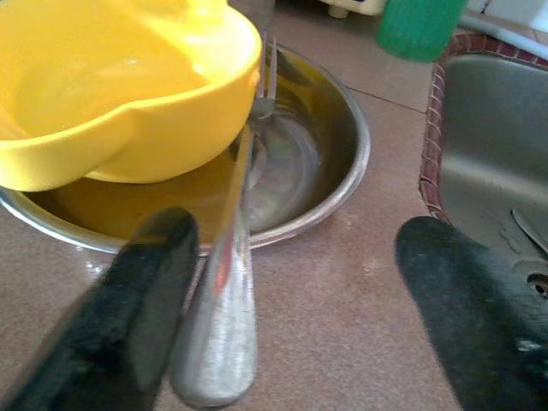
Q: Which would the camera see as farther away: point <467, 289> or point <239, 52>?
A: Point <239, 52>.
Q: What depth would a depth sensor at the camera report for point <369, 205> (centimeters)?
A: About 17.8 cm.
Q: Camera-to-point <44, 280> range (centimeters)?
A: About 13.0 cm.
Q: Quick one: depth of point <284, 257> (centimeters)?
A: About 15.1 cm.
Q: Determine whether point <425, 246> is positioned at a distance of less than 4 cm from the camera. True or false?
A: False.
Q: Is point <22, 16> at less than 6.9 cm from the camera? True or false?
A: False.
